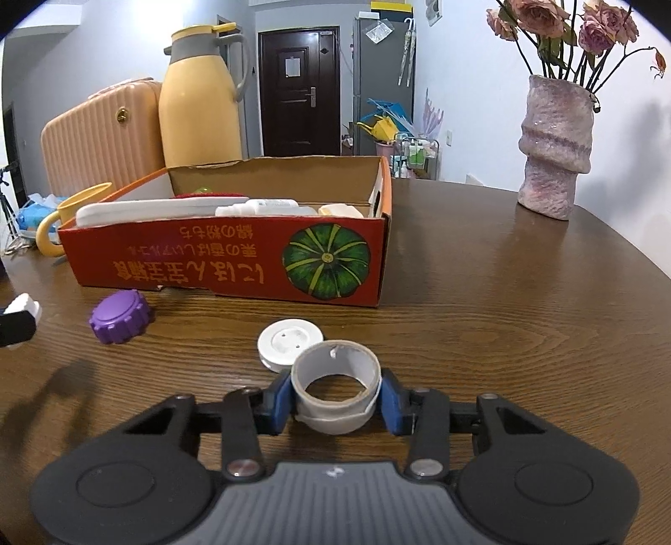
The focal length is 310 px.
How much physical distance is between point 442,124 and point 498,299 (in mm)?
1860

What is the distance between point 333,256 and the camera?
0.202m

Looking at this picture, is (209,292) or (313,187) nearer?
(209,292)

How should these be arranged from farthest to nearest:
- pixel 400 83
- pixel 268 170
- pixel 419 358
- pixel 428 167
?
pixel 400 83, pixel 428 167, pixel 268 170, pixel 419 358

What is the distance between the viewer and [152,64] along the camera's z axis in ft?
5.711

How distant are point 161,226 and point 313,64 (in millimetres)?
4584

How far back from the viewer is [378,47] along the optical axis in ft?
6.843

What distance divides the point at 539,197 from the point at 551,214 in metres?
0.034

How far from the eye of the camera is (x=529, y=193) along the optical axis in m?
0.432

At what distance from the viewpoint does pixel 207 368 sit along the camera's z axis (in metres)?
0.179

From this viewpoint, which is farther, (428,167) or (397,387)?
(428,167)

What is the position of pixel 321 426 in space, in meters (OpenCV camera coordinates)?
(-0.006, 0.051, 0.123)

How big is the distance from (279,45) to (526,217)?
15.274 ft

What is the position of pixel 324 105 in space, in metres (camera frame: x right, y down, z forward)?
(-0.165, -2.778, 3.744)

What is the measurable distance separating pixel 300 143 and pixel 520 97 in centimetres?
391.3

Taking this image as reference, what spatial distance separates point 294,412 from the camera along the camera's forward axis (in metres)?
0.131

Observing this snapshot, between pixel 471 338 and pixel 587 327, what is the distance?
12.3 cm

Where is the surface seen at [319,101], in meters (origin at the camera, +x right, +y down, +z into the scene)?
(-0.241, -2.829, 3.712)

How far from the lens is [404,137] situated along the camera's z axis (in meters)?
1.986

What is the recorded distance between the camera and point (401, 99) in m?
2.378

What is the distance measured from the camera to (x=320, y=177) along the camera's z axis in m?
0.387

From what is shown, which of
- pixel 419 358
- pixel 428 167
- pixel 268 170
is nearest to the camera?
pixel 419 358
